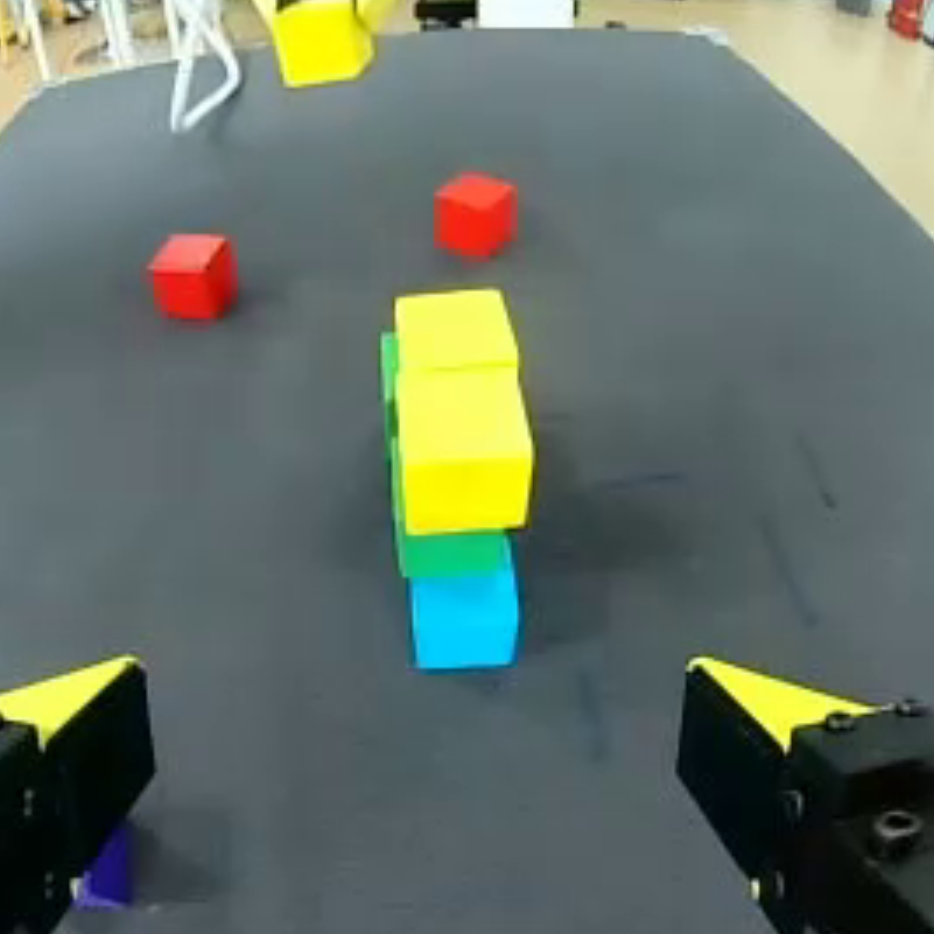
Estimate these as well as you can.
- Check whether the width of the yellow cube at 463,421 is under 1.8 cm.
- No.
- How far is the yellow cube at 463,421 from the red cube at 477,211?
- Approximately 20.6 cm.
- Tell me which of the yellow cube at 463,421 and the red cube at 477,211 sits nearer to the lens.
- The yellow cube.
